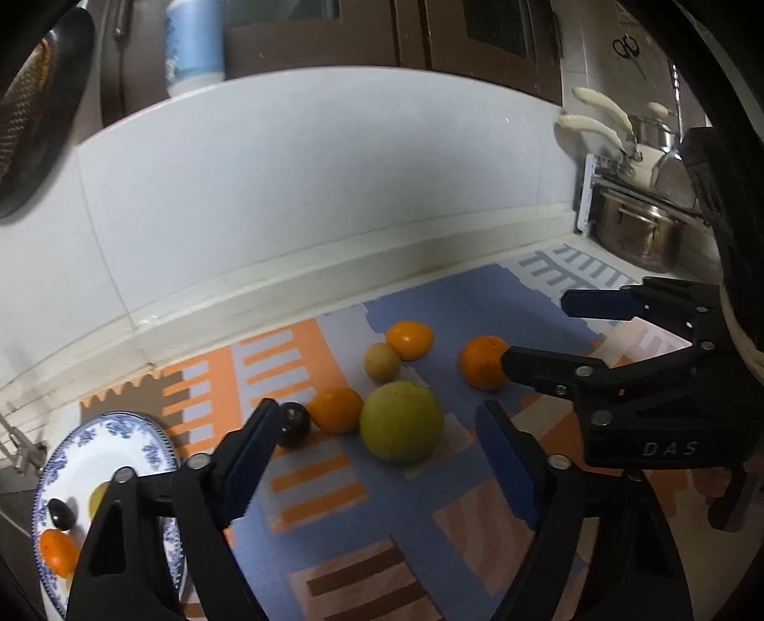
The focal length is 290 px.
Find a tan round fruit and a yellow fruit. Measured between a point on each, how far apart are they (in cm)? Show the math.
Tan round fruit: pixel (380, 358), depth ≈ 21.0 cm
Yellow fruit: pixel (335, 408), depth ≈ 17.4 cm
Gap across the image ≈ 3.9 cm
Depth gap = 21.0 - 17.4 = 3.6 cm
Straight-line distance = sqrt(gap across the image^2 + depth gap^2) = sqrt(3.9^2 + 3.6^2) = 5.3 cm
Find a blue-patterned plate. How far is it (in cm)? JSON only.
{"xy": [142, 436], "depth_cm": 16.4}
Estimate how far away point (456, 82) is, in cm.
24.6
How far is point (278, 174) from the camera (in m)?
0.235
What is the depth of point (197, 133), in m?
0.178
